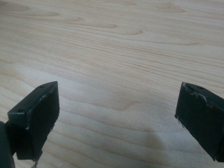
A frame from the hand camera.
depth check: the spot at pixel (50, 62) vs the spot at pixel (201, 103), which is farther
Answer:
spot at pixel (50, 62)
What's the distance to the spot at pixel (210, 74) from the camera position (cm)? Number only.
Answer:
15.7
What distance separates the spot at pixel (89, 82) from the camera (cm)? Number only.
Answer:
14.6
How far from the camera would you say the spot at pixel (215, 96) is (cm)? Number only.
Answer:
7.8
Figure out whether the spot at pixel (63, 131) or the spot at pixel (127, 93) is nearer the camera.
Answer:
spot at pixel (63, 131)
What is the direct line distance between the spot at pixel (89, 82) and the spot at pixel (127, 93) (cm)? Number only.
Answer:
3.8
